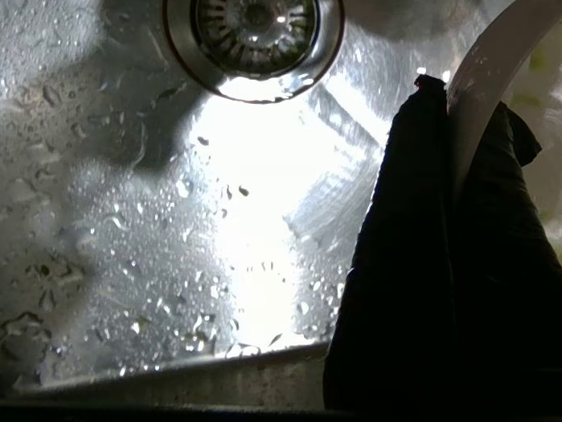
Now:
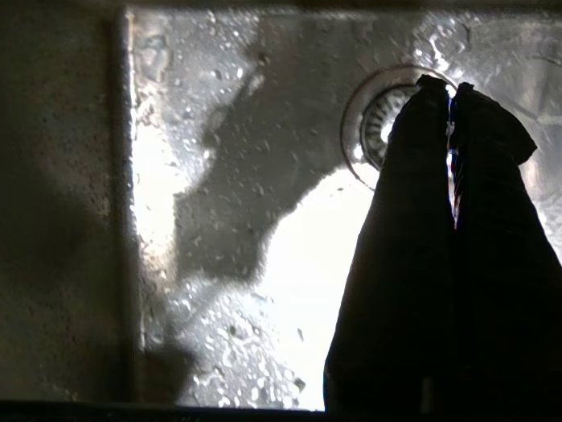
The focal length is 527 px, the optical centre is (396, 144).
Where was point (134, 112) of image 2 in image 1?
out of view
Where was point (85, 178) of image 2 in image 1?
out of view
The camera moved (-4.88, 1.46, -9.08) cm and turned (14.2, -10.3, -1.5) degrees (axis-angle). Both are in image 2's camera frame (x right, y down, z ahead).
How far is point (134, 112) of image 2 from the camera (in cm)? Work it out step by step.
Same point in image 1: out of view, so can't triangulate
Estimated depth ≈ 43.1 cm
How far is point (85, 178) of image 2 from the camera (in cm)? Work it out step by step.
Same point in image 1: out of view, so can't triangulate
Estimated depth ≈ 38.2 cm
